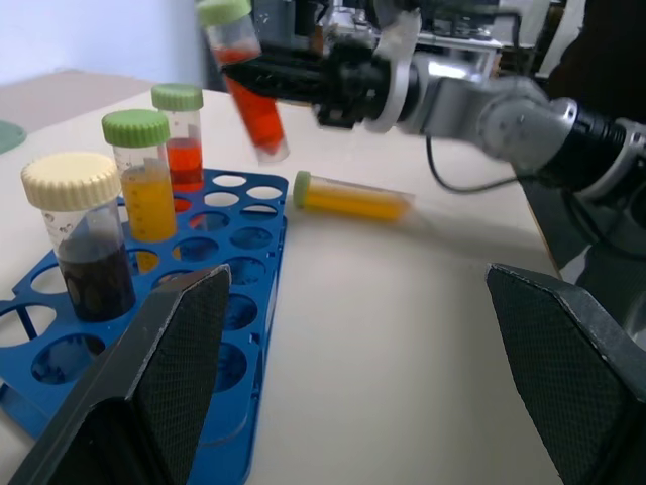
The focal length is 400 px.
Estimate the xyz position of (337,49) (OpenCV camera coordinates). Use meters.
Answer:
(0.010, -0.141, 0.286)

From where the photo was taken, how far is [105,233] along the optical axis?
7.27 inches

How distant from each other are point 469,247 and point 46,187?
0.316 metres

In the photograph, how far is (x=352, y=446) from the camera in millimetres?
196

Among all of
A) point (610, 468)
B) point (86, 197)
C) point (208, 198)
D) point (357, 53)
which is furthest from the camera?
point (208, 198)

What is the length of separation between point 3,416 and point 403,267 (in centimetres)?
26.5

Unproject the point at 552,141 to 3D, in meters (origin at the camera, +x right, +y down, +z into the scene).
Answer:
(0.172, -0.077, 0.298)

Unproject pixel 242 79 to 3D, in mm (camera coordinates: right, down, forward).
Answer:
(-58, -117, 281)

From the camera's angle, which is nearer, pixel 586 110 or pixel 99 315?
pixel 99 315

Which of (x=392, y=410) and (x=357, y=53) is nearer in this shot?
(x=392, y=410)

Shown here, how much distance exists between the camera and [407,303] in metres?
0.288

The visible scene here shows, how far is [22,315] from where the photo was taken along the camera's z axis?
0.676 ft

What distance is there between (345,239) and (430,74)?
0.148 meters

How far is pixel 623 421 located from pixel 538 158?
293 mm

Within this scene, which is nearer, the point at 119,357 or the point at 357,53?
the point at 119,357

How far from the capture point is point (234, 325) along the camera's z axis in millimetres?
221

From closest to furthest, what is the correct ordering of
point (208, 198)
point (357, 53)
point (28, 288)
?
point (28, 288) < point (357, 53) < point (208, 198)

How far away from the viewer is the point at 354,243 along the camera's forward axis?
347 mm

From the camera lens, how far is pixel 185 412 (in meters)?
0.071

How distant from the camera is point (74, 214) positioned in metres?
0.170

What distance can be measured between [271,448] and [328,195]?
0.249 metres

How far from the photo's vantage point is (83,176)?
16.8 centimetres

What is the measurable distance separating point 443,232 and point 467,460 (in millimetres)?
220
